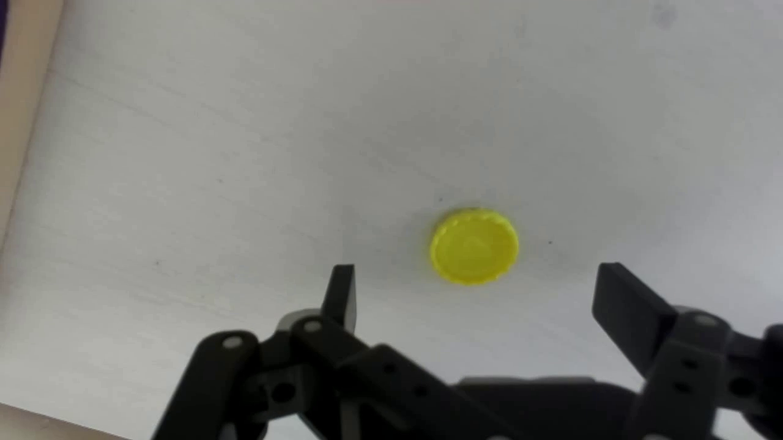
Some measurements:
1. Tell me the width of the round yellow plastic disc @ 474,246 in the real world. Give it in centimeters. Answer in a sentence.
A gripper closing on the round yellow plastic disc @ 474,246 needs an opening of about 3.2 centimeters.
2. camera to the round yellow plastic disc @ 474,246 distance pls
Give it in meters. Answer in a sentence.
The distance between the lens and the round yellow plastic disc @ 474,246 is 0.161 meters.
